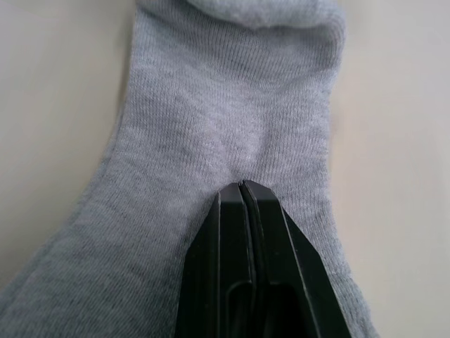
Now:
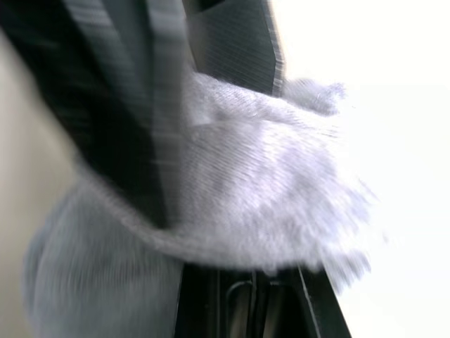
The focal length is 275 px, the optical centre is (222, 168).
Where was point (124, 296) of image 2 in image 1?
out of view
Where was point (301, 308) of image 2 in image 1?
on the gripper
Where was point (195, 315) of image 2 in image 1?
on the gripper
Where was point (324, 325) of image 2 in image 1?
on the gripper
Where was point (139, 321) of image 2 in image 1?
out of view
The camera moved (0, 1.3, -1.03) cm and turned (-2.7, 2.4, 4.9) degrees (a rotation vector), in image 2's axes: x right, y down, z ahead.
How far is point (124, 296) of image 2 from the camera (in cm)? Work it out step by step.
Same point in image 1: out of view, so can't triangulate
Depth by eye ≈ 7.5 cm
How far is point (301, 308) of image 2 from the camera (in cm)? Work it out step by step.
Same point in image 1: it moves with the camera, so can't triangulate
Depth by eye ≈ 5.6 cm
